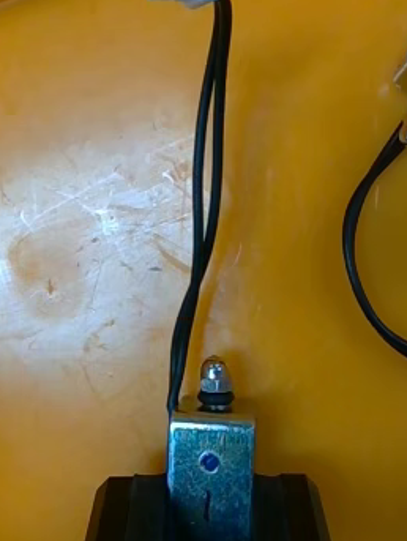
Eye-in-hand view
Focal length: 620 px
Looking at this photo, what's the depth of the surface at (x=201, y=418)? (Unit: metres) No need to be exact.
0.11 m
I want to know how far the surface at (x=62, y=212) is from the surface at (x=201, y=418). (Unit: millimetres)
46 mm
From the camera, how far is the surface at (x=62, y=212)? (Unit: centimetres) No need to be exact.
12 cm
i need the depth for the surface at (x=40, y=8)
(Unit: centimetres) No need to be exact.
12 cm
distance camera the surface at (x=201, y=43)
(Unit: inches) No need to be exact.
4 in
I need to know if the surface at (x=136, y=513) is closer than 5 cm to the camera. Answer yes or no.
no
